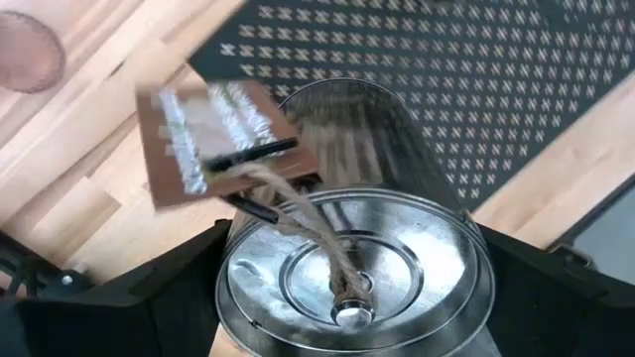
### How far away from the viewer does point (314, 269) sit? In cm, please.
8.8cm

### Which is the more faraway one, point (584, 156) or point (141, 256)?
point (584, 156)

### Depth ordering question: point (507, 178) in front of point (317, 337) relative to the camera?
no

### What's the distance from my viewpoint to point (210, 245)? In cm, please.
8.4cm

### Give the depth of point (513, 253) relative to the camera. In cm, please.
7.9cm

